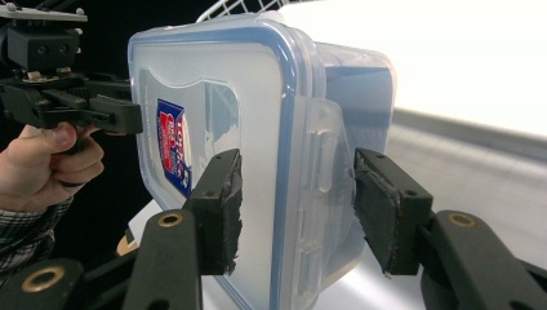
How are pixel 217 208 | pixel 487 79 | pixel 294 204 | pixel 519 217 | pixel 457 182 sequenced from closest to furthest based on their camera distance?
pixel 217 208
pixel 294 204
pixel 519 217
pixel 457 182
pixel 487 79

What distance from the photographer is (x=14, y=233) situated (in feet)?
0.998

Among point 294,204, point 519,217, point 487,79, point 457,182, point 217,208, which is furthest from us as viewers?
point 487,79

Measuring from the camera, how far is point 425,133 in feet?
1.214

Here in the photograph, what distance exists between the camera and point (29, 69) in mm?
233

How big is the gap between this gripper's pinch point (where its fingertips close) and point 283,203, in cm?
2.6

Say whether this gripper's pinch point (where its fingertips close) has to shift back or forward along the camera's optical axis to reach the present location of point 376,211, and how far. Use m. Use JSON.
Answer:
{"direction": "back", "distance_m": 0.031}

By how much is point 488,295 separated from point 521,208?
29.5 centimetres

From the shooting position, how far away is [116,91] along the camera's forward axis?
257mm

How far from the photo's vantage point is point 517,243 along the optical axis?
0.808 feet

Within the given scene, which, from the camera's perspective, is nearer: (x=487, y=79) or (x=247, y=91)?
(x=247, y=91)

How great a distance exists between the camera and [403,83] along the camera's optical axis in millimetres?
452

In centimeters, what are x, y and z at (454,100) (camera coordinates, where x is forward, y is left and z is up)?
(39.2, -25.6, 7.7)

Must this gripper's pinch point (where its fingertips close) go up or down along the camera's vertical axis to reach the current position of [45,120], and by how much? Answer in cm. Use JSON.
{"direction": "up", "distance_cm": 3.1}

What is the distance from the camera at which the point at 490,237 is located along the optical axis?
2.38 inches

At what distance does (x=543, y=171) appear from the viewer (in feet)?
0.910

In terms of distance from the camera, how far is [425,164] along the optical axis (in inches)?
13.31

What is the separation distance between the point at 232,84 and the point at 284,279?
0.070 meters

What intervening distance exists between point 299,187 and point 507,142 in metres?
0.350

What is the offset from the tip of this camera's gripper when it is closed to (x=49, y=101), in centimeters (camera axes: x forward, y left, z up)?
(9.6, 17.6, 4.6)

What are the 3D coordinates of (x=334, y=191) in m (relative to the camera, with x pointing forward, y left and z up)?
(0.099, -0.022, -0.013)

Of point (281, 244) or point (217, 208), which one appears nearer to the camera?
point (217, 208)

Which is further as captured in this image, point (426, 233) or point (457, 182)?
point (457, 182)

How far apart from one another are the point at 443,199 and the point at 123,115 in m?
0.319

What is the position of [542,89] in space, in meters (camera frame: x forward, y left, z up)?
(0.342, -0.331, 0.080)

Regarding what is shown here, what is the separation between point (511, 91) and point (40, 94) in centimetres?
51.6
